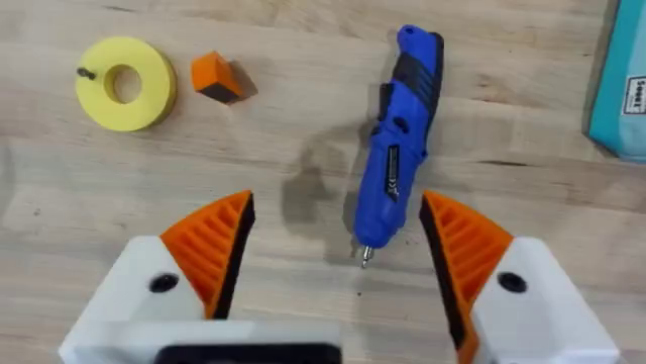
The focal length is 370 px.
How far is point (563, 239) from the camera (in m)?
0.38
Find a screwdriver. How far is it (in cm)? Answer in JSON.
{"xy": [401, 142], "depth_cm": 32.7}
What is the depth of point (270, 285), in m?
0.38
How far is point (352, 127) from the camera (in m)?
0.37
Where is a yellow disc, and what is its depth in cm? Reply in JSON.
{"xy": [125, 83], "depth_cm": 36.1}
